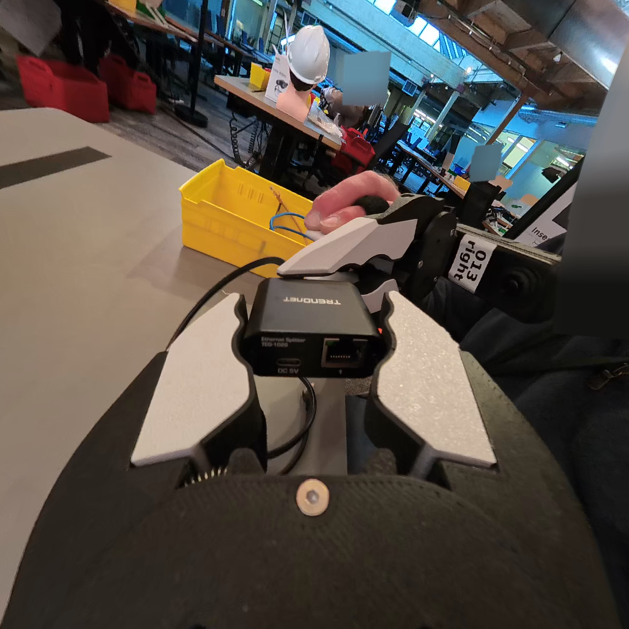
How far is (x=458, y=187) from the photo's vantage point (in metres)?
3.434

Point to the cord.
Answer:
(218, 286)

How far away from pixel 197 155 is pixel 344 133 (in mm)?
1422

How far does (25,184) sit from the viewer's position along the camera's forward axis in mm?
415

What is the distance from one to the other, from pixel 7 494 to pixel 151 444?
25.6cm

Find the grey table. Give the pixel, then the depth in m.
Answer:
(85, 272), 0.353 m

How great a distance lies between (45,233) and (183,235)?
17.5cm

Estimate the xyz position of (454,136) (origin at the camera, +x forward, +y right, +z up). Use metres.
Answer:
(4.494, 2.385, 3.027)

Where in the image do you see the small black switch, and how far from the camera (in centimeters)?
[306,318], 10.6 centimeters

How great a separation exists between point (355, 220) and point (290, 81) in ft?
5.917

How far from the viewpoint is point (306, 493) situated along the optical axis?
51 mm

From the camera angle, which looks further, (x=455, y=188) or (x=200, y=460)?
(x=455, y=188)

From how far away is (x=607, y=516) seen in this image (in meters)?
0.181

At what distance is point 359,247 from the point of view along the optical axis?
15.0 cm

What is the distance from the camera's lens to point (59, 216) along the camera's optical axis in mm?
401

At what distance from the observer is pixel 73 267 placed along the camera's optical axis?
351mm

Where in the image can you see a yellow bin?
(231, 221)

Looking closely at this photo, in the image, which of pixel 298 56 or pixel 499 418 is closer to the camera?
pixel 499 418

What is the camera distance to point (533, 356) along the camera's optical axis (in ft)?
0.896

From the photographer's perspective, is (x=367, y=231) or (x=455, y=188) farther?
(x=455, y=188)

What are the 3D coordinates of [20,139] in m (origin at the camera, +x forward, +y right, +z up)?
(0.486, -0.541, 0.323)
